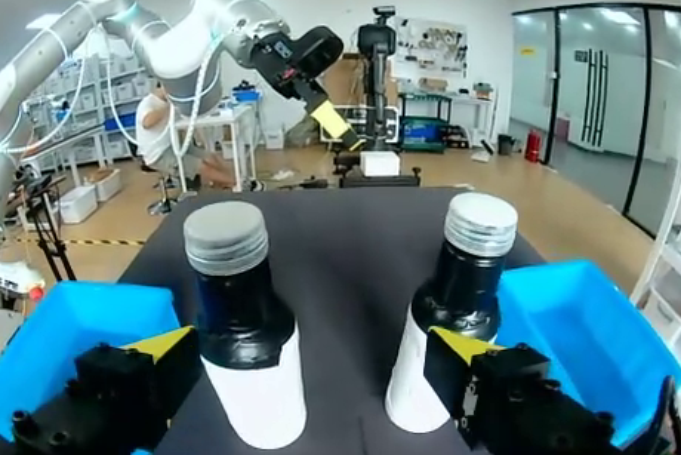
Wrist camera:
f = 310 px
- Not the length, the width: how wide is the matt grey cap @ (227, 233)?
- 3.7 cm
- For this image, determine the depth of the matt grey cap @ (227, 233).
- 13.1 cm
